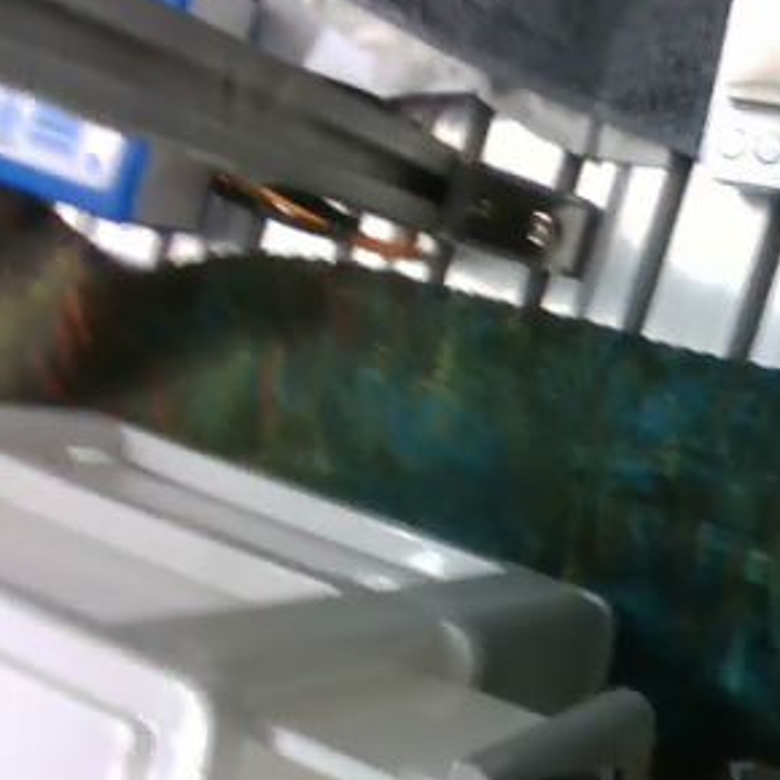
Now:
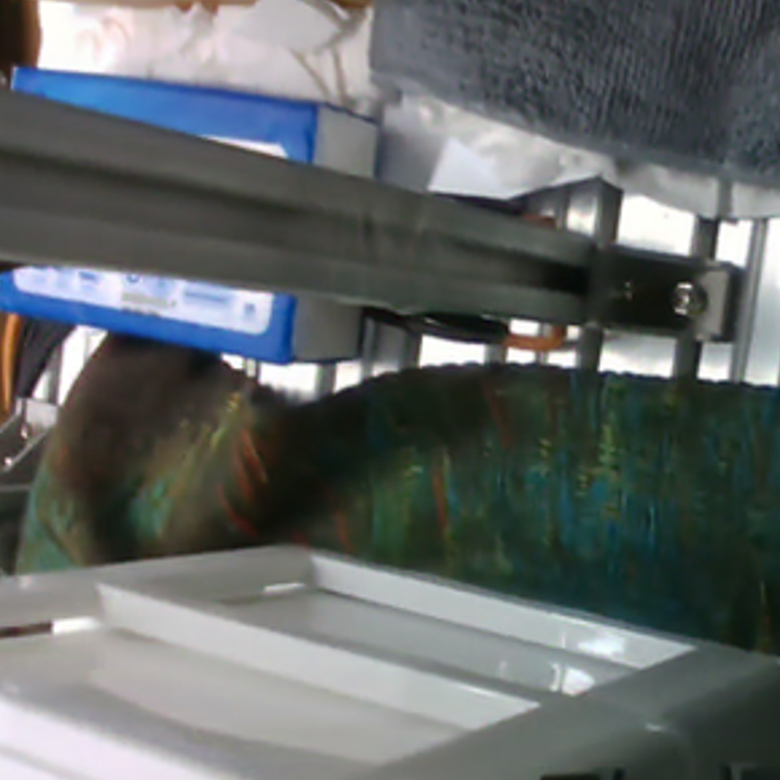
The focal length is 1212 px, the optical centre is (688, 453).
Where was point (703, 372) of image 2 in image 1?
[547, 304]
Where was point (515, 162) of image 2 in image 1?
[391, 62]
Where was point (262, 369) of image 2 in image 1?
[97, 228]
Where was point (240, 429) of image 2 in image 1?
[67, 287]
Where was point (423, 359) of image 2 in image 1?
[267, 244]
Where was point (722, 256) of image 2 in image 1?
[582, 194]
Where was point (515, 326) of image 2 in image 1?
[366, 226]
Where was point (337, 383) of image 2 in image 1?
[174, 254]
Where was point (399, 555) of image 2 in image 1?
[215, 440]
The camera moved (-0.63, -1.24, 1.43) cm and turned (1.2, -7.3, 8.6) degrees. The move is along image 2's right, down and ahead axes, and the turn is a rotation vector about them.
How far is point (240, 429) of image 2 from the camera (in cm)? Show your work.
In image 1: (67, 287)
Lens distortion: small
With the camera's turn undone = (67, 287) rotated by (-1.2, 7.3, -8.6) degrees = (237, 399)
Parallax in y = 399 - 429 = -30 px
Pixels from centre = 399 - 453 = -54 px
Depth = (focal length * move down - pixels from centre * move ahead) / parallax = (1212 * (-1.24) - (-54) * 1.43) / (-30) = (-1502.88 - (-77.22)) / (-30) = -1425.66 / (-30) = 47.5 cm
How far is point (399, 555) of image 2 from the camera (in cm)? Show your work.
In image 1: (215, 440)
Lens distortion: small
With the camera's turn undone = (215, 440) rotated by (-1.2, 7.3, -8.6) degrees = (390, 522)
Parallax in y = 522 - 555 = -33 px
Pixels from centre = 522 - 453 = 69 px
Depth = (focal length * move down - pixels from centre * move ahead) / parallax = (1212 * (-1.24) - 69 * 1.43) / (-33) = (-1502.88 - 98.67) / (-33) = -1601.55 / (-33) = 48.5 cm
